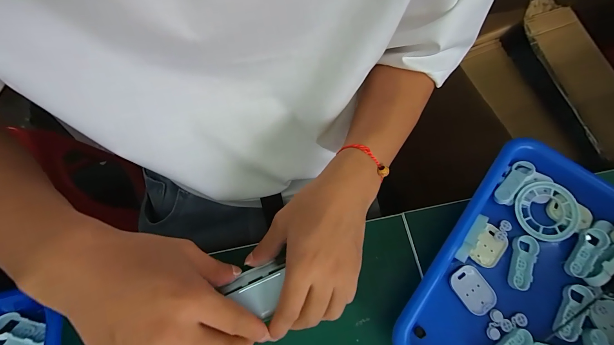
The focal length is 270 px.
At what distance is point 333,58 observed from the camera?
0.728 feet

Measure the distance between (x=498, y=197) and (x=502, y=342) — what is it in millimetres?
128

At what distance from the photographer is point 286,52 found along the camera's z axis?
21.8cm

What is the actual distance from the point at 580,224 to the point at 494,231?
8.6 centimetres

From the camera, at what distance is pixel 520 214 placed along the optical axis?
0.270 m

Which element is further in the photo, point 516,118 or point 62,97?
point 516,118

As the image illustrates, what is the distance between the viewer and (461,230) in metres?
0.246

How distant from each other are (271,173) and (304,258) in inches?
4.51

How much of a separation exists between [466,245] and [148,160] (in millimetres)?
299

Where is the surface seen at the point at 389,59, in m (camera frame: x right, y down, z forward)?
(0.080, -0.110, 0.264)

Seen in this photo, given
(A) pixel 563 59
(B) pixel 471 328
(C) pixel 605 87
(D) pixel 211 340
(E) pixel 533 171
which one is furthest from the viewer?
(A) pixel 563 59

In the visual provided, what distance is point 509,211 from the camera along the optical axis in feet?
0.899

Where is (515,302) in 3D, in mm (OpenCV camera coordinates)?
(187, 116, 244)

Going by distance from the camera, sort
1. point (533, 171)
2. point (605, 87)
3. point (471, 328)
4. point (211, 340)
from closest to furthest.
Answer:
point (211, 340)
point (471, 328)
point (533, 171)
point (605, 87)

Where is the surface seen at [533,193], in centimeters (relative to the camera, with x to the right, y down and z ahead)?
(22.7, 2.1, 27.3)

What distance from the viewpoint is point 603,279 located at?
238 millimetres

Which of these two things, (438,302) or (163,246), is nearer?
(163,246)

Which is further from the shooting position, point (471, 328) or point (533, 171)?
point (533, 171)

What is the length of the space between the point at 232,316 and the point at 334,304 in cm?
7.8

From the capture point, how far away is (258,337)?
0.680ft

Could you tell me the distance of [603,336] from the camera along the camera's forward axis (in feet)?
0.757

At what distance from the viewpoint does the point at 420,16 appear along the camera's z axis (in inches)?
8.96

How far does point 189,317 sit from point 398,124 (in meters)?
0.225
